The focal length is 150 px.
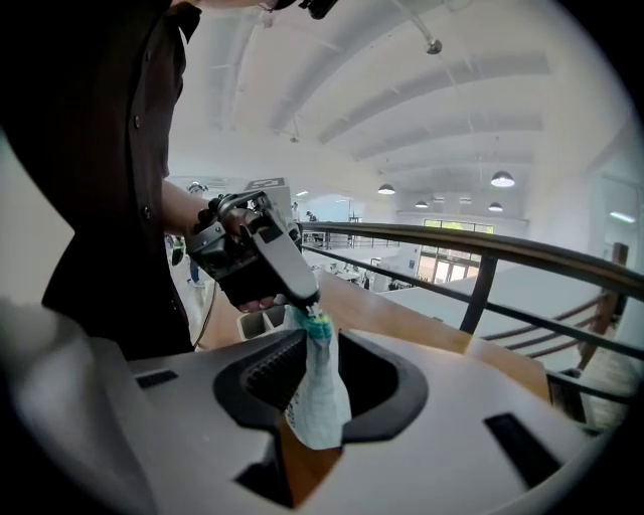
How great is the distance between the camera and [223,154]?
10.845 ft

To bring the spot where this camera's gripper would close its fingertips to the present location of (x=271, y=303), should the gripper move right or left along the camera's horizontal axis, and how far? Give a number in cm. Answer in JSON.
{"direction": "left", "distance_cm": 4.6}

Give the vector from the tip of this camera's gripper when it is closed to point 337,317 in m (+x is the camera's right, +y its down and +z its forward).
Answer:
(0.053, 0.134, 0.315)

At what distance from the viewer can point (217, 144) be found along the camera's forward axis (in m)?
3.089

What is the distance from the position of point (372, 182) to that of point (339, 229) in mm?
5643

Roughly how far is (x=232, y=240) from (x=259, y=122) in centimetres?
448.4

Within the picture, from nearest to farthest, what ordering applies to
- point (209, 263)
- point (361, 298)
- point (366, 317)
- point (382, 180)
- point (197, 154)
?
1. point (209, 263)
2. point (366, 317)
3. point (361, 298)
4. point (197, 154)
5. point (382, 180)

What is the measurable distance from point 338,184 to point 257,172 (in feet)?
9.015

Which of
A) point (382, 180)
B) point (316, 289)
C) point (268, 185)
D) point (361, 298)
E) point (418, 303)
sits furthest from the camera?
point (382, 180)

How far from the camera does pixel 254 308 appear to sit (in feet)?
0.485

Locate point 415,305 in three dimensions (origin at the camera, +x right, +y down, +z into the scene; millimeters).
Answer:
(1373, 765, 1961)

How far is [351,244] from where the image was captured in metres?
6.030

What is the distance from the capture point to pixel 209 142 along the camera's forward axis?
116.54 inches

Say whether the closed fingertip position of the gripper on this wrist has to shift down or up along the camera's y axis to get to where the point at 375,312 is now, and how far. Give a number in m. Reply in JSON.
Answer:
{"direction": "down", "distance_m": 0.135}

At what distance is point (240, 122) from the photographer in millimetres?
2760

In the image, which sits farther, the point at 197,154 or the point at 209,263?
the point at 197,154

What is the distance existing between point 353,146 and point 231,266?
5.437 m

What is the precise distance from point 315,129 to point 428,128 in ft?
9.791

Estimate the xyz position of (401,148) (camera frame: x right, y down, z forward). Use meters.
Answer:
(2.355, -3.093, 3.614)

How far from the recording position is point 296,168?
432.6 cm

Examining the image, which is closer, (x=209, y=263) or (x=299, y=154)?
(x=209, y=263)

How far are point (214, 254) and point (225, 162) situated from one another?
4892 mm

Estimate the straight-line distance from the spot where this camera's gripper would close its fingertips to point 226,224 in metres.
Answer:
0.137

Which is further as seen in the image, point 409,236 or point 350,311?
point 409,236

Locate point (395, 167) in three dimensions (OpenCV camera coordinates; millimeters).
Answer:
(2779, -3230, 4901)

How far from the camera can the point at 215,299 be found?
458mm

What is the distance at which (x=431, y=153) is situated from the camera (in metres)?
3.476
